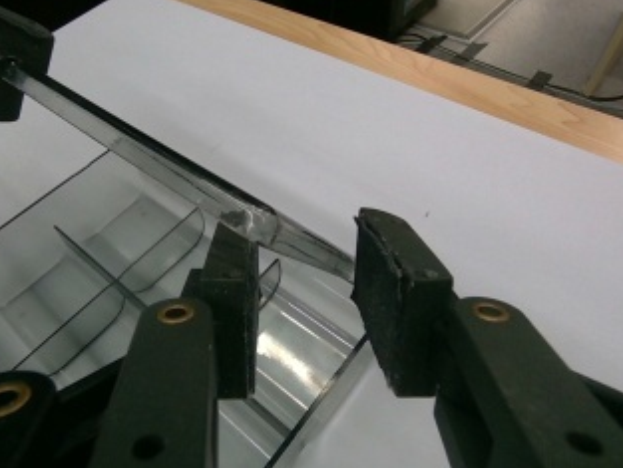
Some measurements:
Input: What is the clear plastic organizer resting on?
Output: The white tabletop
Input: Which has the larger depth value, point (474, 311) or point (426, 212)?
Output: point (426, 212)
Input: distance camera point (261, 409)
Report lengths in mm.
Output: 197
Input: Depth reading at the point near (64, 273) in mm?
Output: 245
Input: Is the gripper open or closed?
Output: Open
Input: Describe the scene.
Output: A black gripper with two fingers reaches over a white tabletop with a light wooden edge. A clear plastic organizer with compartments sits on the table, and a long, narrow, transparent piece held at one end by a black part extends toward the fingers. Some cables and dark tape are visible on the floor beyond the table.
